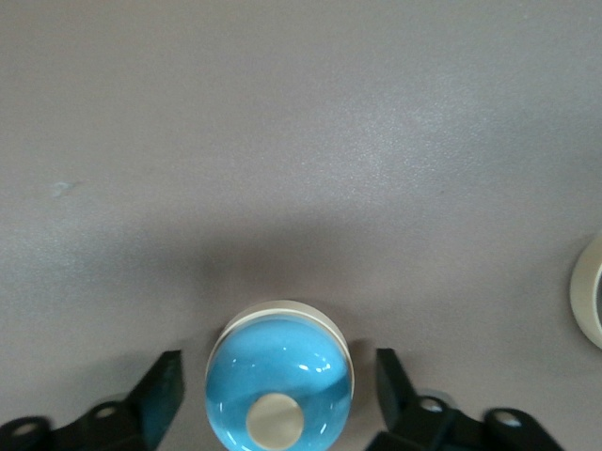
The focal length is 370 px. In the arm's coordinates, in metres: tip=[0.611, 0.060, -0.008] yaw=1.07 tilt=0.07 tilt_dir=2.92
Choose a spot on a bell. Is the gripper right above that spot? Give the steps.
Bell: pixel (279, 376)
Spot straight below the gripper: (279, 359)
Error right in the image ≈ 0.004 m
Error up in the image ≈ 0.011 m (measured in the arm's xy plane; from this camera angle, the point appears below the landing spot)
Image right, in the arm's axes = (cos(yaw), sin(yaw)) = (cos(1.07), sin(1.07)) = (0.480, 0.877)
Image up, in the arm's axes = (-sin(yaw), cos(yaw)) = (-0.877, 0.480)
Move = error right × image right + error up × image up = 0.004 × (0.480, 0.877) + 0.011 × (-0.877, 0.480) = (-0.008, 0.009) m
Target = tip + move = (0.611, 0.060) + (-0.008, 0.009) = (0.603, 0.069) m
Distance to move = √((-0.008)² + 0.009²) = 0.012 m
Lined up (within 0.02 m)? 0.012 < 0.02, so yes
